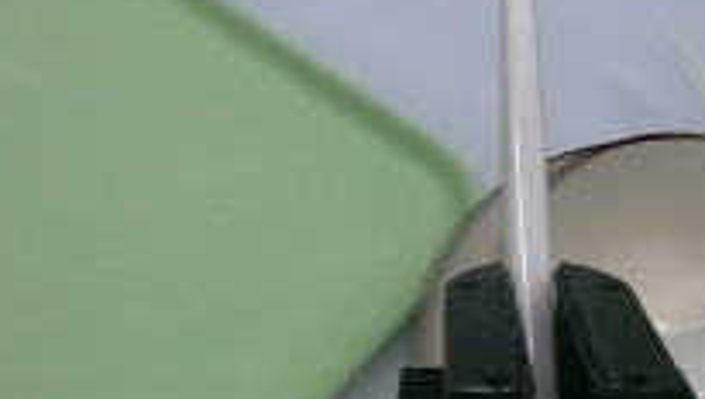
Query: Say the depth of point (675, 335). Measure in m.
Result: 0.188
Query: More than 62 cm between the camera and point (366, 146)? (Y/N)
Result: N.
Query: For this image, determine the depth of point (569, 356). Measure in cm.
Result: 8.8
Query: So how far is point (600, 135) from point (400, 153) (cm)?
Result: 8.0
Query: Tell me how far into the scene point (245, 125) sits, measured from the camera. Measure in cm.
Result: 27.4
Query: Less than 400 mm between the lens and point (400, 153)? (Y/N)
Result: Y.
